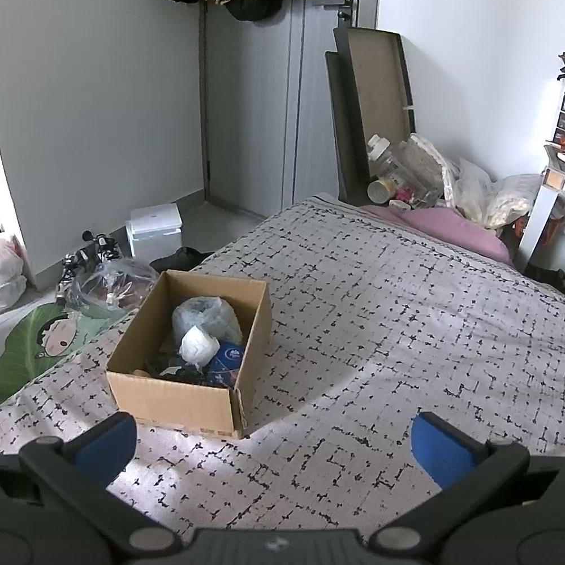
Compared with the blue packet, the pink pillow at x=450, y=227 sits to the right in the photo.
With the white wad as the reference, the pink pillow at x=450, y=227 lies to the right in the picture.
Horizontal move in the image needed to bring the pink pillow at x=450, y=227 to the open cardboard box at x=173, y=391: left.
To bring the white box at x=156, y=229 to the horizontal middle of the image, push it to the right.
the on-screen vertical direction for getting the pink pillow at x=450, y=227 to the blue packet is down
With the white box at x=156, y=229 as reference, camera depth of the white wad: closer.
Sliding the white wad over to the white box at x=156, y=229 would move it in the image in this vertical direction: up.
